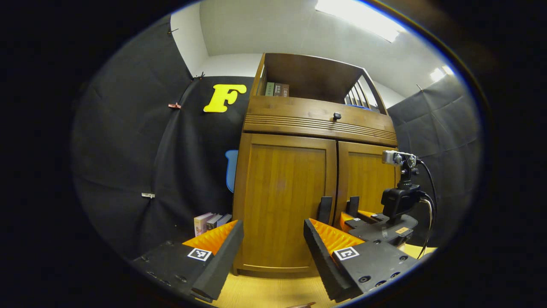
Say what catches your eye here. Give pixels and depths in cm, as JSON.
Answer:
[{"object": "round knob", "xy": [337, 115], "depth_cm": 37.6}, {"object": "wooden shoe cabinet", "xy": [294, 201], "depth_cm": 34.6}]

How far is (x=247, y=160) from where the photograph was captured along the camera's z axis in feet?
1.206

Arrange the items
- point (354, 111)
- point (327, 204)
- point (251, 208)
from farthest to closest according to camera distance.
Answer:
1. point (354, 111)
2. point (251, 208)
3. point (327, 204)

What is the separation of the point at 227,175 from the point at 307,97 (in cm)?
80.5

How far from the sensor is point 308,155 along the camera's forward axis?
0.373m

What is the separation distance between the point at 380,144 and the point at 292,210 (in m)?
0.398

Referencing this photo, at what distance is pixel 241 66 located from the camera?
1299 mm

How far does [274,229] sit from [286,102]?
440 millimetres

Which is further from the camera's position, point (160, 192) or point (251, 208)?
point (160, 192)

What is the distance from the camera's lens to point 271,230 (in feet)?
1.076

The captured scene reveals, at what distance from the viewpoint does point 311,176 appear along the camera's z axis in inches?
14.19

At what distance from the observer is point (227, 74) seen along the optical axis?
117.7cm

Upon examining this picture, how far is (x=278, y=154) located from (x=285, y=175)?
0.222 ft

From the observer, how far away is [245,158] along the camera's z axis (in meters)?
0.369

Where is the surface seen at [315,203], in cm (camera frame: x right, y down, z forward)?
(12.1, 15.0, 34.2)

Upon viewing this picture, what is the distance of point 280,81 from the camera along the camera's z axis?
30.69 inches

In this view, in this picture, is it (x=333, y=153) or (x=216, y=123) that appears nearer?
(x=333, y=153)

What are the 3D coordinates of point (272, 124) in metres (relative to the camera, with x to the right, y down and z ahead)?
(0.003, -0.106, 0.394)
